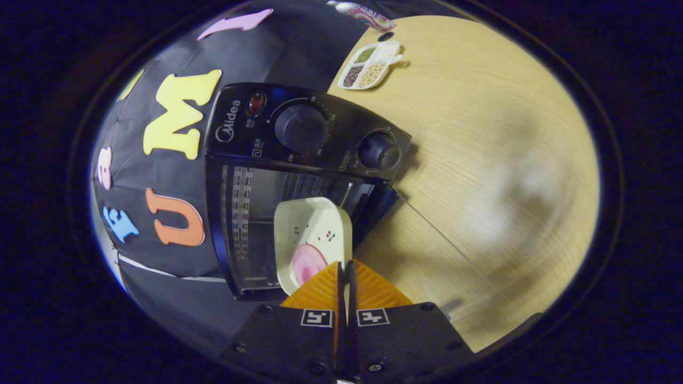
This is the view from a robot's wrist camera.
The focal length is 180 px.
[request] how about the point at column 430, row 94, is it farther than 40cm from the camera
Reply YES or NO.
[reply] NO.
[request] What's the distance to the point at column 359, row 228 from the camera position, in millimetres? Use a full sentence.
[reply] The distance between the lens and the point at column 359, row 228 is 225mm.
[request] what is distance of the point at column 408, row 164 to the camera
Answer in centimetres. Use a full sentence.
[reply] Looking through the camera, the point at column 408, row 164 is about 19.9cm away.
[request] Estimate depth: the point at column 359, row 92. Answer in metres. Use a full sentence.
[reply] From where the picture was taken, the point at column 359, row 92 is about 0.286m away.
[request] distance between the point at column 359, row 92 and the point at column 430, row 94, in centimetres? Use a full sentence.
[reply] distance from the point at column 359, row 92 to the point at column 430, row 94 is roughly 16.9cm
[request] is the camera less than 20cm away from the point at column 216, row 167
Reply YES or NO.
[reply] YES.
